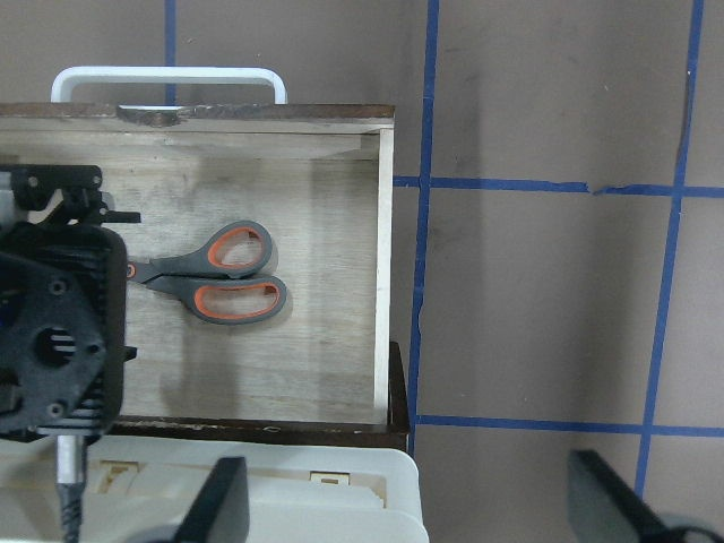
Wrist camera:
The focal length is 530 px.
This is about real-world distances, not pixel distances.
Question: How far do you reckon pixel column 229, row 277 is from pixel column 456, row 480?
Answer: That's roughly 323 mm.

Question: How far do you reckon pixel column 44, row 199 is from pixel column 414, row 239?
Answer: That's roughly 319 mm.

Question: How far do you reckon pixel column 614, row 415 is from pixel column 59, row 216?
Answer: That's roughly 511 mm.

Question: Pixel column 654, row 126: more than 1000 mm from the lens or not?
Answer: No.

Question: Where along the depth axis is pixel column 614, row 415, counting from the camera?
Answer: Looks like 525 mm.

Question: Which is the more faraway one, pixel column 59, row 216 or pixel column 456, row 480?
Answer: It's pixel column 456, row 480.

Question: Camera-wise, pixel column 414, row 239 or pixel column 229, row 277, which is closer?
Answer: Going with pixel column 229, row 277.

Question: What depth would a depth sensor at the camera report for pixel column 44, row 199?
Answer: Approximately 260 mm.

